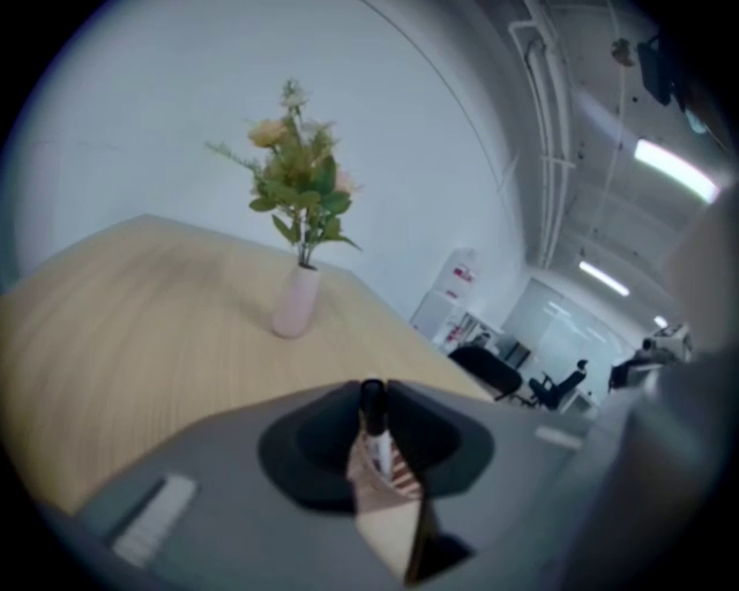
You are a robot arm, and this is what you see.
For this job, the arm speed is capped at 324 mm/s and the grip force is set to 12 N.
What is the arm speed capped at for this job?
The arm speed is capped at 324 mm/s.

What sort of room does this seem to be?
An office-like room

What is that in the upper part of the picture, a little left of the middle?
A bunch of flowers with green leaves

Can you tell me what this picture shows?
A gripper's wide-angle view shows a pink vase of flowers on a light wooden table, with office chairs and ceiling lights in the background.

What distance is the point seen at [375, 428] from the camera at? I need it in cm.
10.5 cm.

Of the spot at pixel [527, 349] and the spot at pixel [476, 390], which is a longer way from the camera?
The spot at pixel [527, 349].

From where the camera stands, is the spot at pixel [230, 387] or the spot at pixel [441, 311] closer?
The spot at pixel [230, 387].

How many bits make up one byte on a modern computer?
Eight bits

